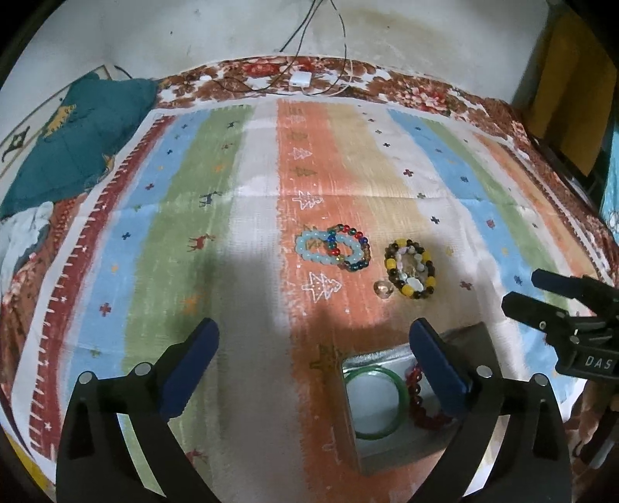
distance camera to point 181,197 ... 32 cm
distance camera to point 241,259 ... 26 cm
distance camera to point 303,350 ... 21 cm
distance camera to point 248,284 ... 24 cm
